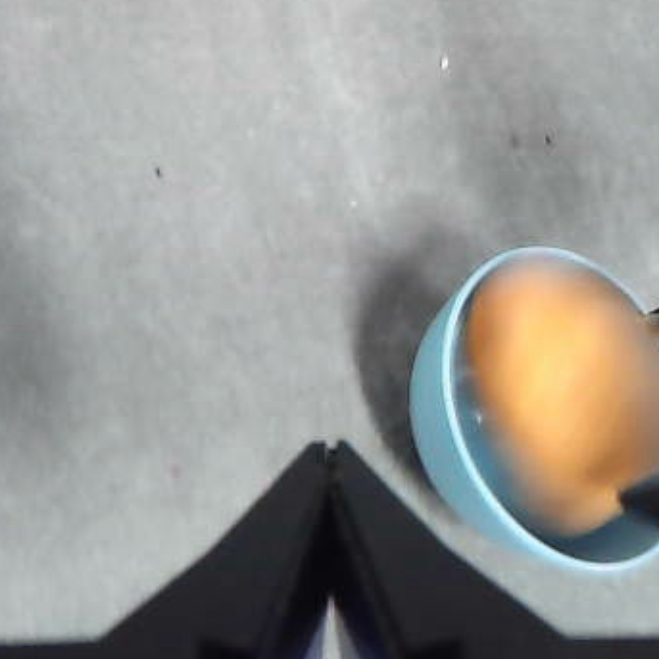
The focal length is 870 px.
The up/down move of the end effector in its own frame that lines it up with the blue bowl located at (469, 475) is 89 mm down.
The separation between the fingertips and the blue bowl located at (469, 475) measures 180 mm.
